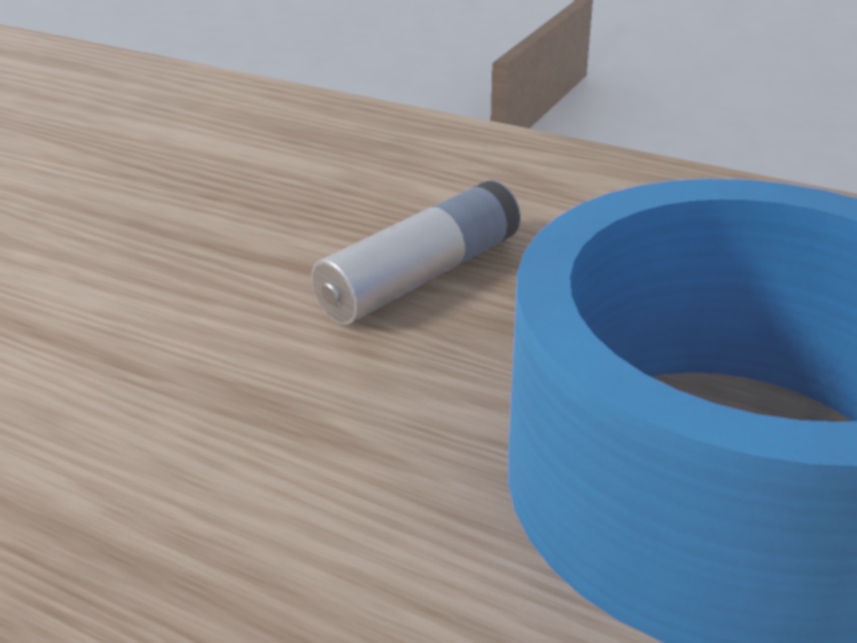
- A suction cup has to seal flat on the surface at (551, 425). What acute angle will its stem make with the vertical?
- 90 deg
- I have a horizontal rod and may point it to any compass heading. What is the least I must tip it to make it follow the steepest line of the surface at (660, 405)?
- 0 deg
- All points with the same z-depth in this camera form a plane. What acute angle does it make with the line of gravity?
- 34 deg
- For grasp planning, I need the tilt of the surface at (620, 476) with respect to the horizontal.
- 90 deg
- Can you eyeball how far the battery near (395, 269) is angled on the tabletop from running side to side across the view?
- 45 deg
